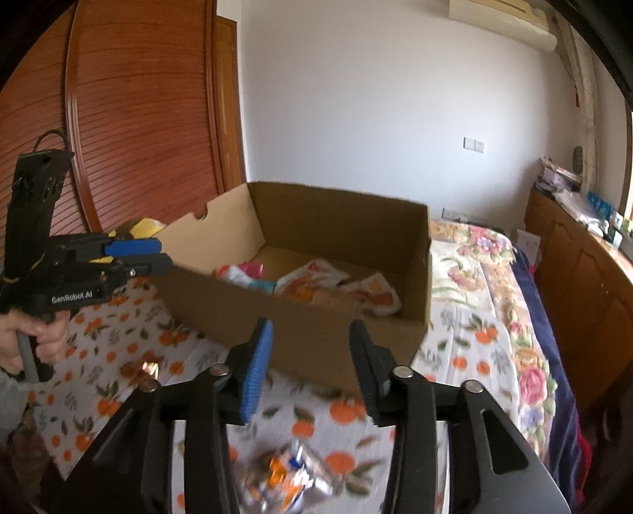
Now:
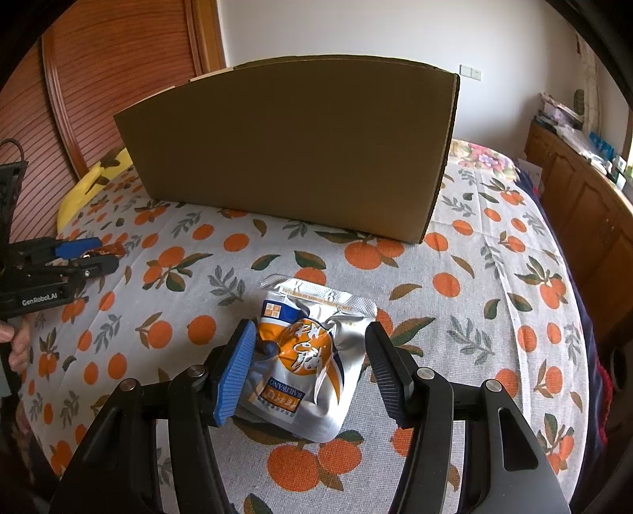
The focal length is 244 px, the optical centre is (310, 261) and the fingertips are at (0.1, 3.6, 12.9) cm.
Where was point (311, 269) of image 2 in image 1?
[304, 423]
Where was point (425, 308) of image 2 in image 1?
[379, 453]
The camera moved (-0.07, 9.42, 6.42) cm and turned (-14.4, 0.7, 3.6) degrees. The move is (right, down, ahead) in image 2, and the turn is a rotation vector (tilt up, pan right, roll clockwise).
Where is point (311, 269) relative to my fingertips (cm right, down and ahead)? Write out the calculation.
Same point in image 1: (304, 423)
Lens distortion: too large to triangulate
Depth by eye ≈ 16.3 cm
Right of the camera = (x - centre x) * depth / focal length = (311 - 310) * 16.3 / 244 = 0.1 cm
Down from the camera = (y - centre y) * depth / focal length = (269 - 261) * 16.3 / 244 = 0.5 cm
From the fingertips = (right, down, depth) - fingertips = (0.1, 0.5, 16.3) - (0.1, 3.6, 12.9) = (0.0, -3.1, 3.4) cm
If I closed now, would that point be between the fingertips? no
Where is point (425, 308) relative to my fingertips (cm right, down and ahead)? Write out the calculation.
Same point in image 1: (379, 453)
Lens distortion: too large to triangulate
Depth by eye ≈ 13.6 cm
Right of the camera ≈ 7.1 cm
Down from the camera ≈ 2.9 cm
From the fingertips = (right, down, depth) - fingertips = (7.1, 2.9, 13.6) - (0.1, 3.6, 12.9) = (7.0, -0.7, 0.7) cm
If I closed now, would that point be between the fingertips? no
